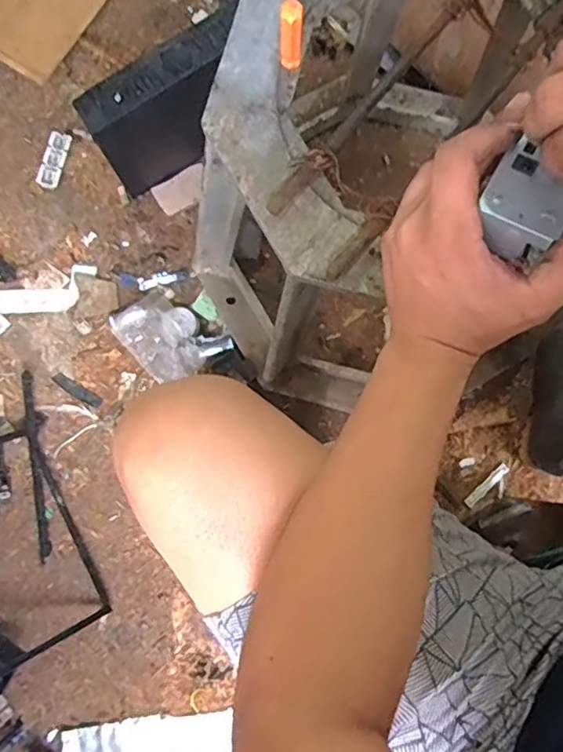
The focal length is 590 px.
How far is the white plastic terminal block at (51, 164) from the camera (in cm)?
90.7
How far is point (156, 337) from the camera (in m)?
0.841
